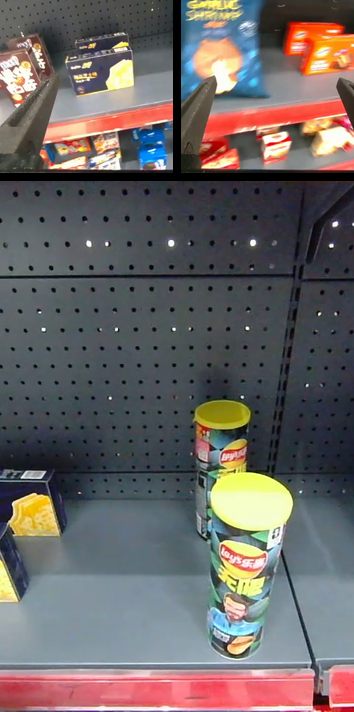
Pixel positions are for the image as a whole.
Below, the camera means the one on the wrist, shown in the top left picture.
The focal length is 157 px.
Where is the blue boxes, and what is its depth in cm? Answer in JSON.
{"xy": [104, 65], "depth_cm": 36.4}
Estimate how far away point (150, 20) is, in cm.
54.0
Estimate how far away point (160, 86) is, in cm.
40.6
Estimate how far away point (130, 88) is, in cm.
41.1
